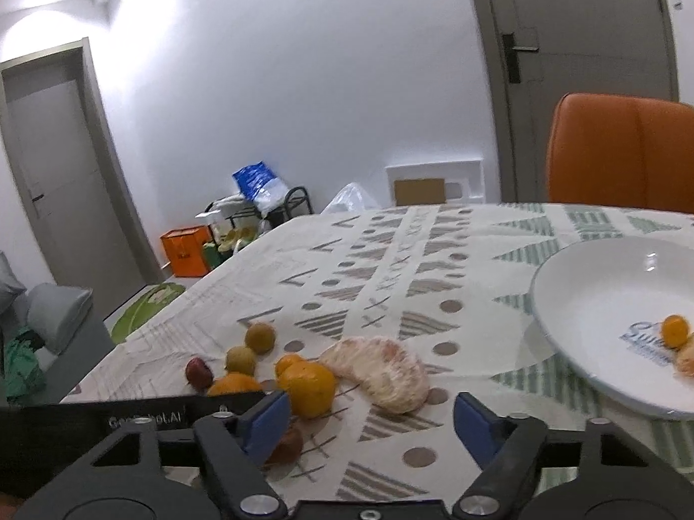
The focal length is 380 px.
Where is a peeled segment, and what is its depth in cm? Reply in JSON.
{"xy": [391, 375], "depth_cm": 23.7}
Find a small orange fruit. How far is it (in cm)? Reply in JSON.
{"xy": [310, 384], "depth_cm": 22.6}
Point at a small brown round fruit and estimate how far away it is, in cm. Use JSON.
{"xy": [260, 337], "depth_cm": 30.5}
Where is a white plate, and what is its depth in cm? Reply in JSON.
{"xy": [603, 296], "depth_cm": 26.2}
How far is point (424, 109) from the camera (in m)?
1.50
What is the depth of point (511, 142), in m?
1.45
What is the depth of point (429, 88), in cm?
143.9
